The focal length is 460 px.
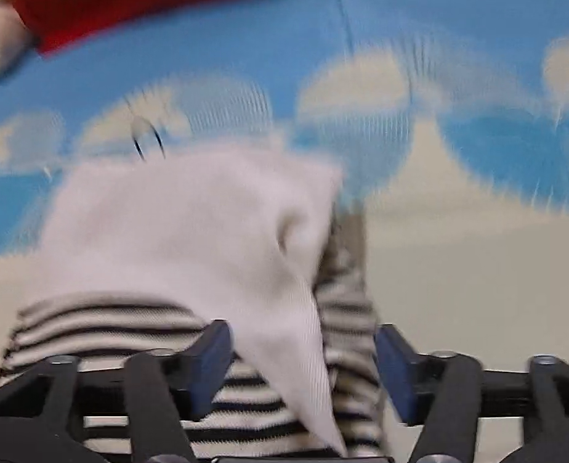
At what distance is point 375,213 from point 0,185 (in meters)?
0.503

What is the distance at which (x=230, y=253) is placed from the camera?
0.281 m

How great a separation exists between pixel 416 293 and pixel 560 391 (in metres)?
0.249

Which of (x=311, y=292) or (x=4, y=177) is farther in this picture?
(x=4, y=177)

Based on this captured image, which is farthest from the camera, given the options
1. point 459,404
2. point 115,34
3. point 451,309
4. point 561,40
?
point 115,34

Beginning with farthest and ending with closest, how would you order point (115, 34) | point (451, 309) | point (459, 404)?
point (115, 34) > point (451, 309) > point (459, 404)

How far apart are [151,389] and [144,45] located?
792 millimetres

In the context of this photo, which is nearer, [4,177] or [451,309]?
[451,309]

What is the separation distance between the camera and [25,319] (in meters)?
0.284

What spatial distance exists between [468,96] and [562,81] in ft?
0.429

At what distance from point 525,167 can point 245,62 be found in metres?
0.406

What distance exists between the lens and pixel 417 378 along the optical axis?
8.9 centimetres

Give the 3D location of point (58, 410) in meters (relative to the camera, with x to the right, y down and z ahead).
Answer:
(-0.040, 0.032, 0.070)

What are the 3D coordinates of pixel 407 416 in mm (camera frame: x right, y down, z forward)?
(25, 38, 87)

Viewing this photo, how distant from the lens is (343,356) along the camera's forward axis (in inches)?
9.39

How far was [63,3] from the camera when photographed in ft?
2.554

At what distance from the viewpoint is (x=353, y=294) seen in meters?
0.281

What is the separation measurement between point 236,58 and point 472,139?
368 mm

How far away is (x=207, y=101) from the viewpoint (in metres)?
0.566

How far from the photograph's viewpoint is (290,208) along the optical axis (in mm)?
290

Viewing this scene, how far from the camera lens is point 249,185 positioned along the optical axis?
0.306 metres

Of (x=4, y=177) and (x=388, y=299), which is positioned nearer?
(x=388, y=299)

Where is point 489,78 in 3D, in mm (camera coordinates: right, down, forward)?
(239, -179, 480)
